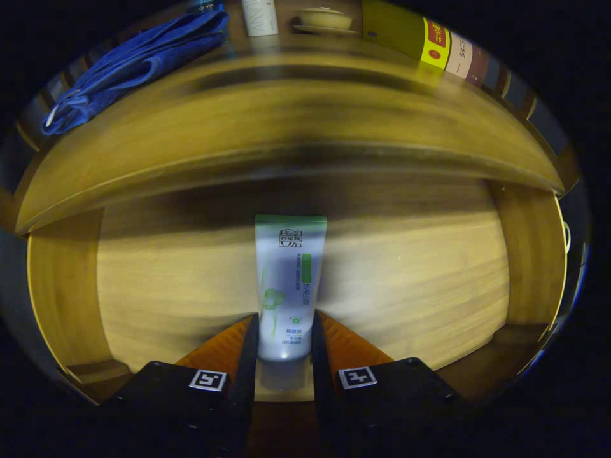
Q: For this image, is the camera closer to the point at 294,292 or not, when compared with the point at 202,355?
A: No
Q: does the camera sit more than 100 millimetres from the point at 144,347
A: Yes
Q: Please compute the straight-line distance between the point at 160,263 and the open wooden drawer at 420,280.
A: 235 millimetres
Q: Range to the point at 160,263?
A: 150 millimetres
Q: does the open wooden drawer at 420,280 exceed 80 millimetres in distance from the camera
A: Yes
Q: Could you tell me how far apart the point at 247,366 and the point at 294,292 really are?
A: 61 millimetres
